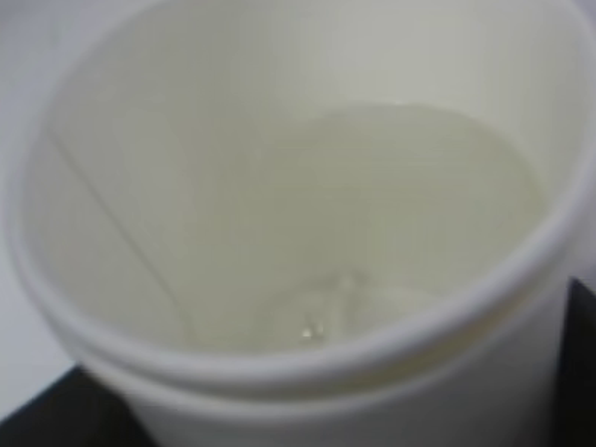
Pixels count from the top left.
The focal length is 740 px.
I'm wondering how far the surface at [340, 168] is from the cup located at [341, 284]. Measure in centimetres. 2.6
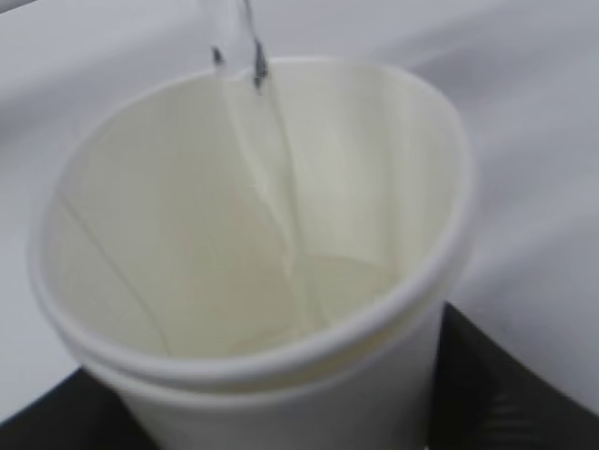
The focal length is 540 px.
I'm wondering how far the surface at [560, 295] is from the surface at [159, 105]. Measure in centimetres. 14.7
